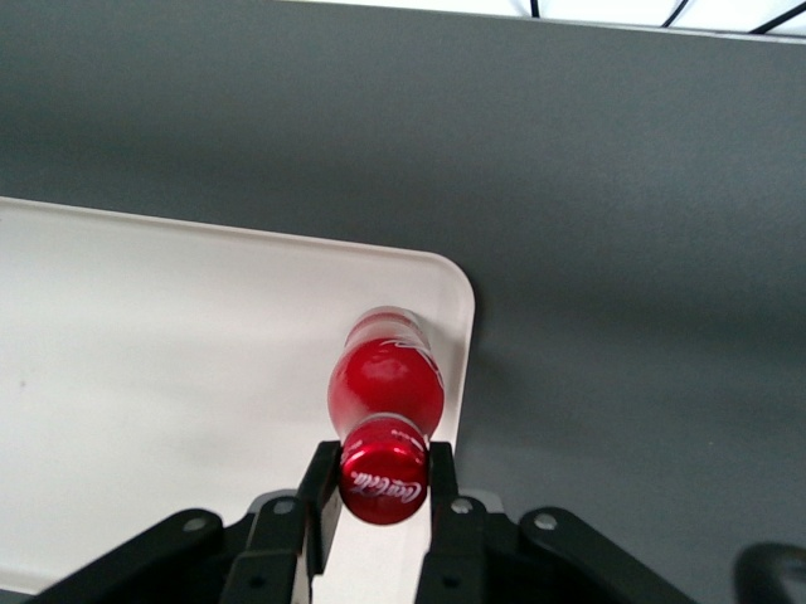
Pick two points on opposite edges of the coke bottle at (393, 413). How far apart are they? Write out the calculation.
True size ≈ 4.4 cm
Endpoints: (333, 422), (443, 407)
Size in pixels = sqrt((443 - 333)^2 + (422 - 407)^2) = 111 px
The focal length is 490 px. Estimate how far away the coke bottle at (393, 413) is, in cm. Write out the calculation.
Distance from the camera = focal length * true size / size in pixels = 490 * 4.4 / 111 = 19.4 cm
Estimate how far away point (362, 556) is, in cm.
32.7
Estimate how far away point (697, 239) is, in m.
0.317
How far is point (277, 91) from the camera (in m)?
0.333
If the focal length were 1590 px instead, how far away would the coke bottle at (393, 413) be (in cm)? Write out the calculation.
Distance from the camera = focal length * true size / size in pixels = 1590 * 4.4 / 111 = 63.0 cm
